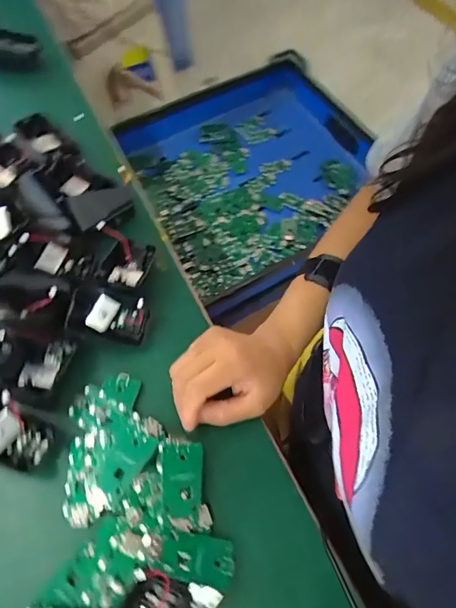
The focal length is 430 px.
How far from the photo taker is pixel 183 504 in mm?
328

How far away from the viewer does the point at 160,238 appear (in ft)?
1.478

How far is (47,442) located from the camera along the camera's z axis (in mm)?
359

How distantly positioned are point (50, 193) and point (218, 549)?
14.34 inches

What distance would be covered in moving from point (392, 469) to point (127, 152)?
842 mm

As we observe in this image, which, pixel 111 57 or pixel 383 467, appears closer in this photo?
pixel 383 467

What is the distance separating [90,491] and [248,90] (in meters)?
0.918

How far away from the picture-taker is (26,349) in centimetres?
36.9

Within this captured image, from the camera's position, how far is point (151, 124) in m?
0.921

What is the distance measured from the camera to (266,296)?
31.59 inches

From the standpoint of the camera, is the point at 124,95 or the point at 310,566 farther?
the point at 124,95

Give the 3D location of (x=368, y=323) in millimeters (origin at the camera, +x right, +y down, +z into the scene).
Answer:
(85, 12, 264)

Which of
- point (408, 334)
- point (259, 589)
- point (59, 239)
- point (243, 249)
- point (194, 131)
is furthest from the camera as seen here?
point (194, 131)

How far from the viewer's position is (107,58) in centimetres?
115.9

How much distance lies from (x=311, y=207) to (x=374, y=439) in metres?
0.688

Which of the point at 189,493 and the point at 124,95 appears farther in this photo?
the point at 124,95

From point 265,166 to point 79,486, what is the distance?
758 mm

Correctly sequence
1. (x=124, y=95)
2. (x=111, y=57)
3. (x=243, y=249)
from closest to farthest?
(x=243, y=249)
(x=111, y=57)
(x=124, y=95)

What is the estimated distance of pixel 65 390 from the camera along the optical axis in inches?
14.50

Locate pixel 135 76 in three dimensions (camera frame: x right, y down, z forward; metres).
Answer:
(-0.345, -0.854, 1.630)

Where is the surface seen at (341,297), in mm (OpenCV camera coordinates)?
(81, -4, 310)

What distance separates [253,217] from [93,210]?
18.22 inches

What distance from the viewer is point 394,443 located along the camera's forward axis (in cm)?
23.3
